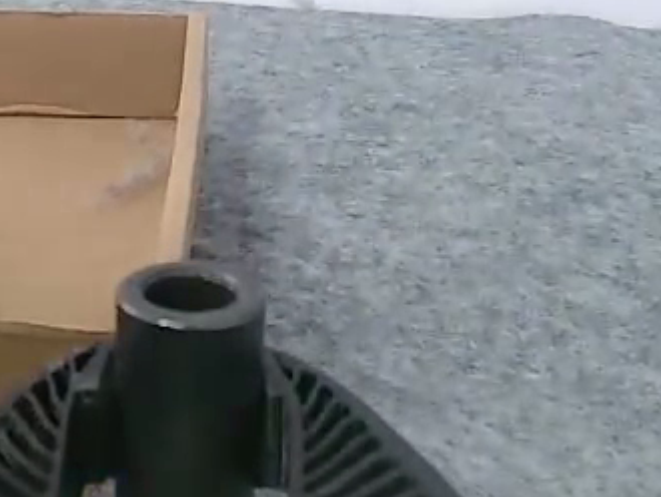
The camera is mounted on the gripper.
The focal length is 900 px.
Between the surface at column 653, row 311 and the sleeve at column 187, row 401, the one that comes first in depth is the sleeve at column 187, row 401.
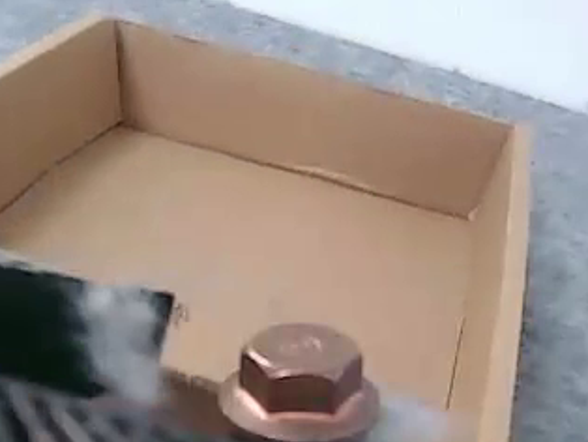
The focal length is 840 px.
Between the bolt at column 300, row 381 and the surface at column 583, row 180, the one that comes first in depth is the bolt at column 300, row 381.
